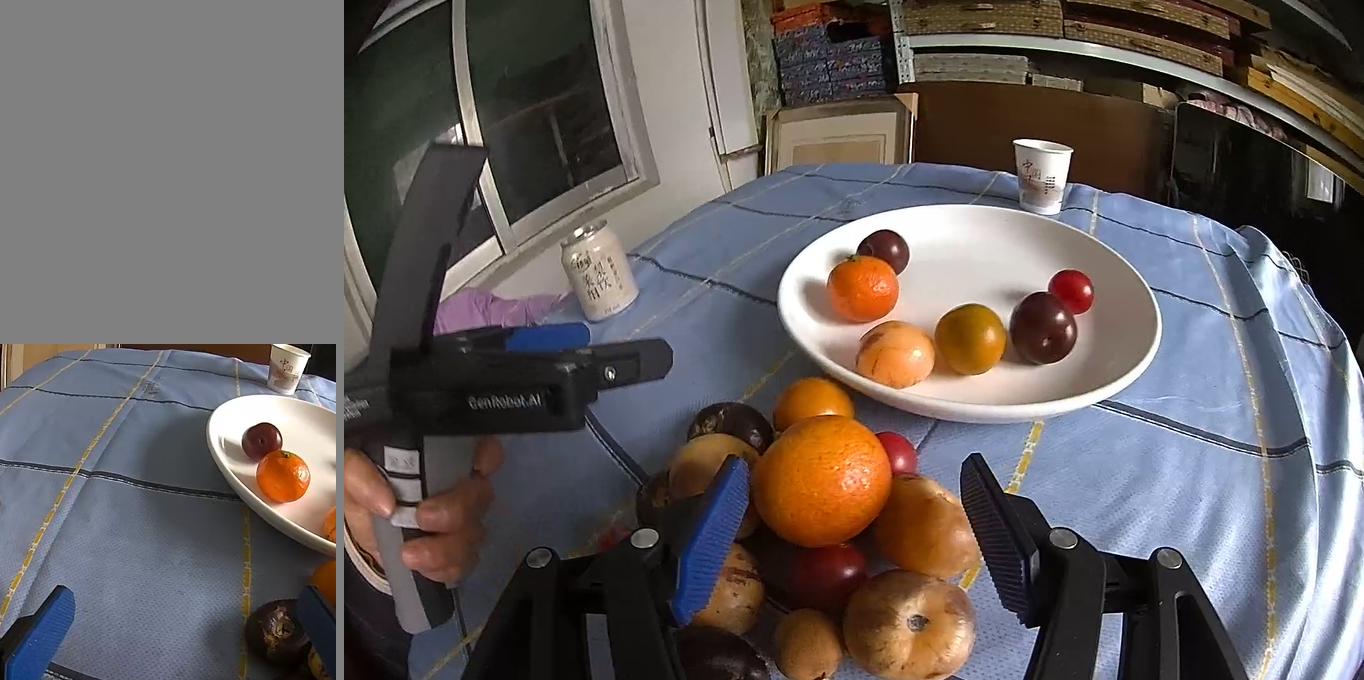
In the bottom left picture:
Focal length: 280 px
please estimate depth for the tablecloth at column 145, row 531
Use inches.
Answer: 8.3 in
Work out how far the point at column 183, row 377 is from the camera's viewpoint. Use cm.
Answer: 43.5 cm
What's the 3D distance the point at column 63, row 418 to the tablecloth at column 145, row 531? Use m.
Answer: 0.207 m
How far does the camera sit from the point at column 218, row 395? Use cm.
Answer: 39.1 cm
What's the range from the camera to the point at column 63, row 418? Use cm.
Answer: 31.8 cm
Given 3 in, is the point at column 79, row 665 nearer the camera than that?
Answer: nope
